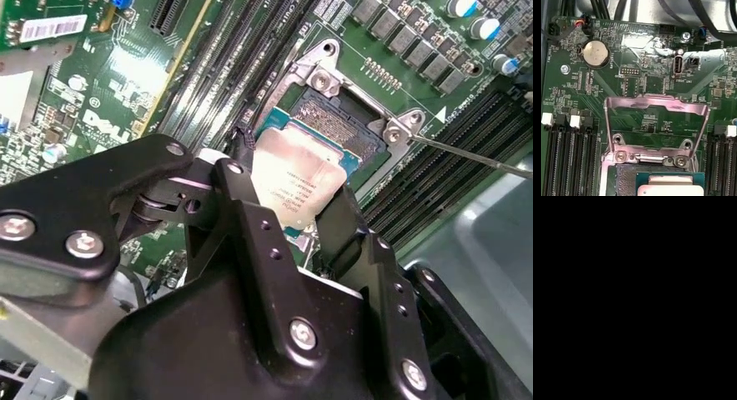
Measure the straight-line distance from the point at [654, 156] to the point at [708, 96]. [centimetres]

Roughly 6.5 cm

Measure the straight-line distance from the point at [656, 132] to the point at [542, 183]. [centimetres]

Roughly 9.7 cm

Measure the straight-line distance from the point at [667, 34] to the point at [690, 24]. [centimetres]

Roughly 2.9 cm

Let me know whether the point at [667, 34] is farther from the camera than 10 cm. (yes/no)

Yes

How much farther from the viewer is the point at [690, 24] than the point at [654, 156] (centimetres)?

Roughly 2.8 cm

